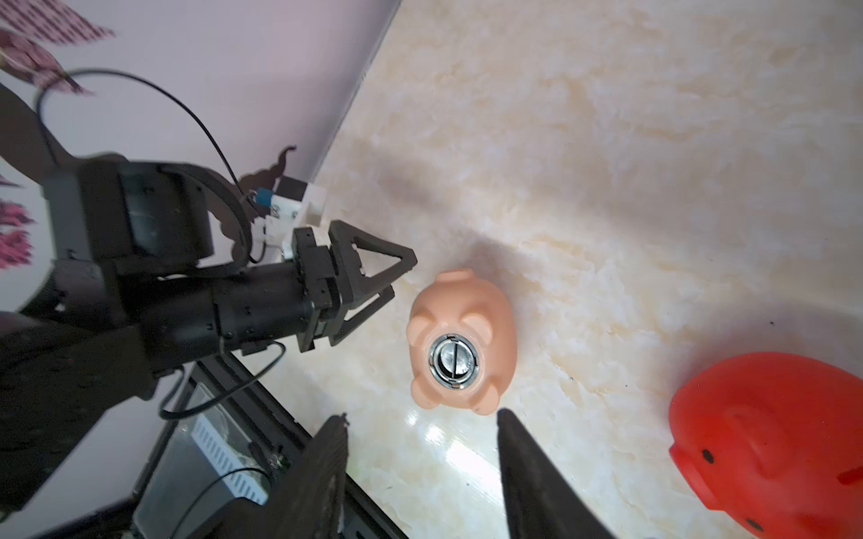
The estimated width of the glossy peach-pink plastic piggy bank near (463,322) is 3.7in.
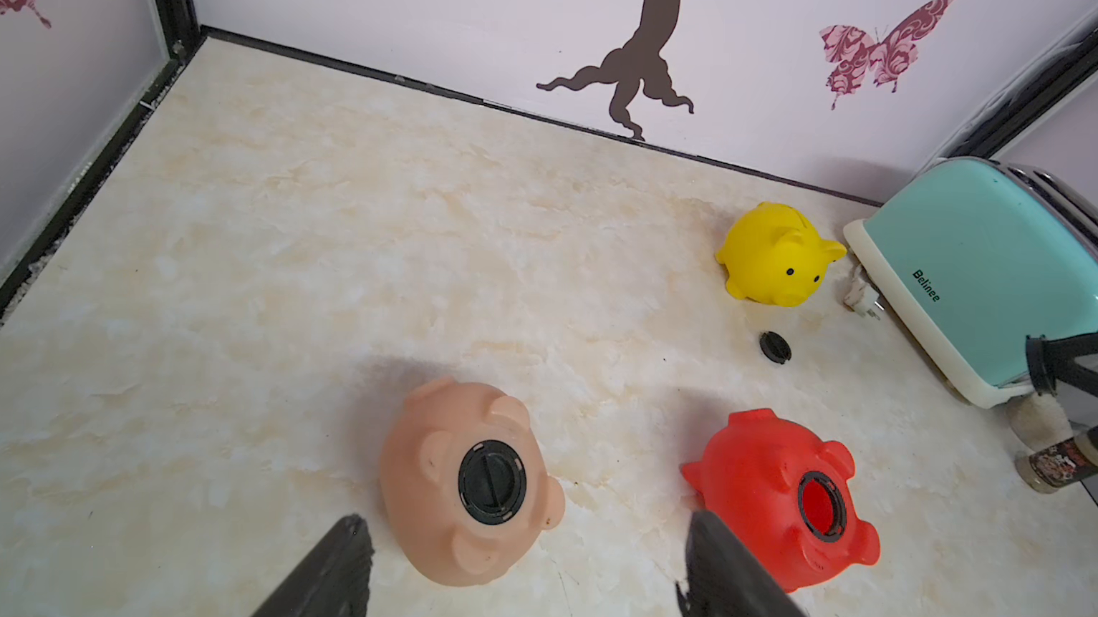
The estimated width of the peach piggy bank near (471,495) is 3.8in.
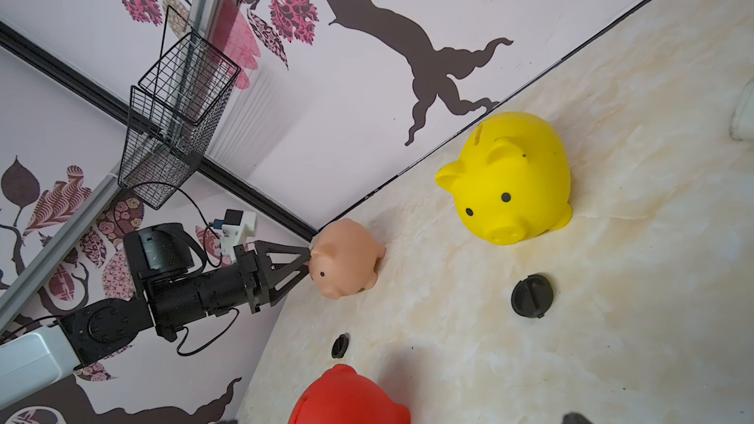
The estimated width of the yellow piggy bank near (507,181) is 3.9in.
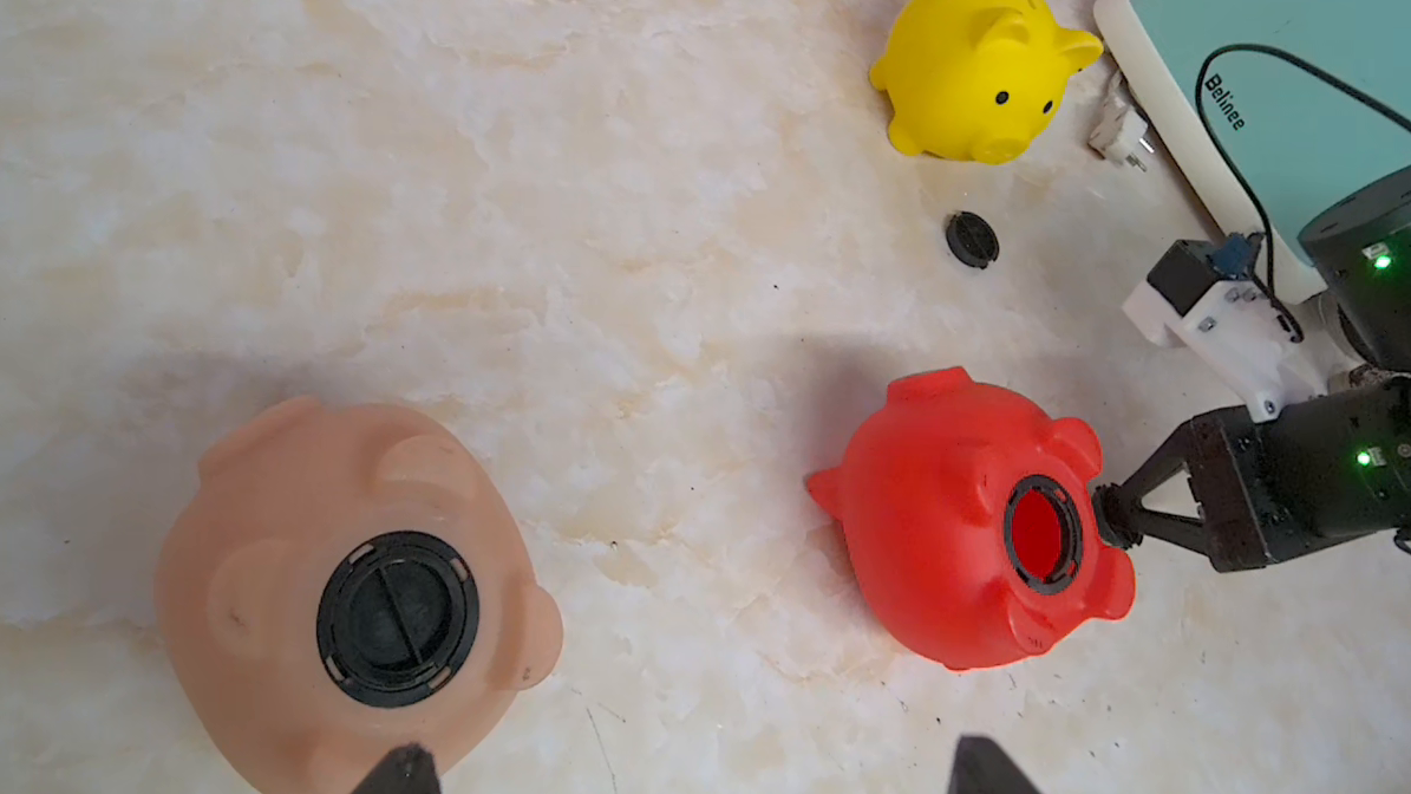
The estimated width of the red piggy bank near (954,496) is 4.3in.
